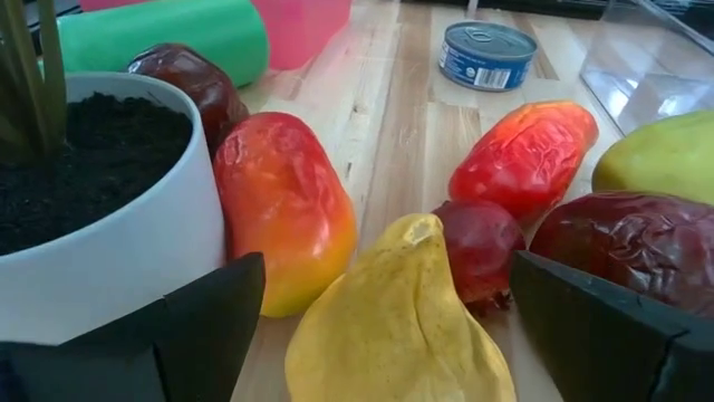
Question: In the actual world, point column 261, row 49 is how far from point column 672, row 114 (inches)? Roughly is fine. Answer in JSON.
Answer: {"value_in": 12}

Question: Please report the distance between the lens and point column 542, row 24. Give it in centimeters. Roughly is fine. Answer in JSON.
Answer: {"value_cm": 48}

